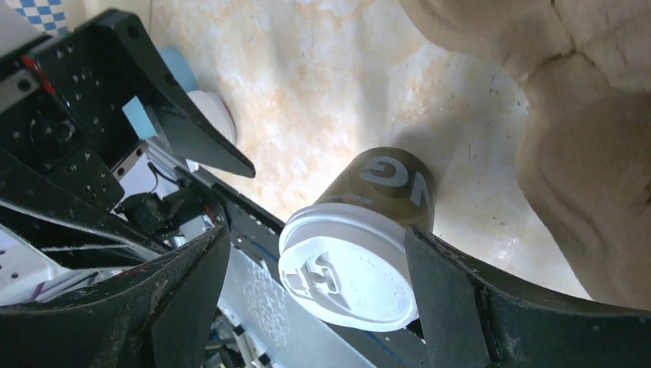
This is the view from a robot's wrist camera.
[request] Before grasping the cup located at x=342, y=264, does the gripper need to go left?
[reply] no
